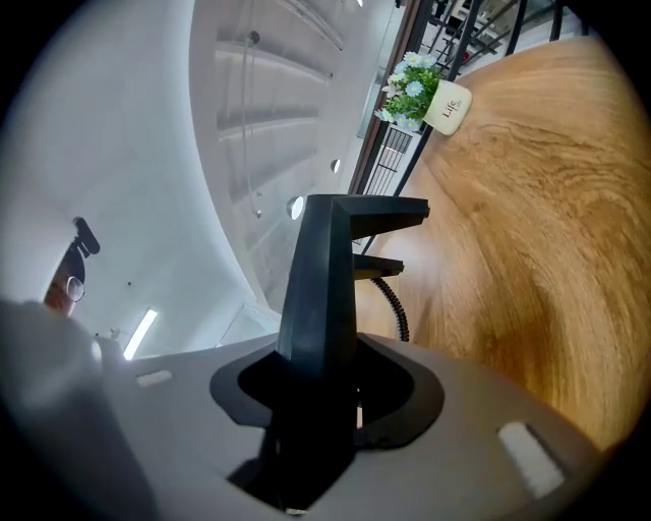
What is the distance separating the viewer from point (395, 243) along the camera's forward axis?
449mm

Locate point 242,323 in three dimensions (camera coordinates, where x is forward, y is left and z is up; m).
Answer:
(3.139, 1.983, -1.514)

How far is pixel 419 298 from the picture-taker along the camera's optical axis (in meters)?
0.219

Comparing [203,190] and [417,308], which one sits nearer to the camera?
[417,308]

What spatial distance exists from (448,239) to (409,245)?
0.464 feet

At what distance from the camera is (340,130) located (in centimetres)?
462.9

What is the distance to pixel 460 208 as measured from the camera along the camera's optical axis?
183mm

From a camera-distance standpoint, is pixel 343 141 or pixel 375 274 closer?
pixel 375 274

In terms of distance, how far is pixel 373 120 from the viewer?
479mm

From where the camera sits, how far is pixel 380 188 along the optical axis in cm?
555.1

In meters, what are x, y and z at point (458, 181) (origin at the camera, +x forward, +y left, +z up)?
(0.200, -0.223, 0.131)

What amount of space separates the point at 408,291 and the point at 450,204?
0.567 ft

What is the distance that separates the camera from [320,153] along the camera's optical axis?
17.541ft

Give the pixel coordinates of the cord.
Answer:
[396,309]

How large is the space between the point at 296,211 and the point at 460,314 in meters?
3.321

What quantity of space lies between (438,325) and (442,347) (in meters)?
0.029

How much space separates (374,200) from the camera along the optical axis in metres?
0.132

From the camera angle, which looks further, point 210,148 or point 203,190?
point 203,190
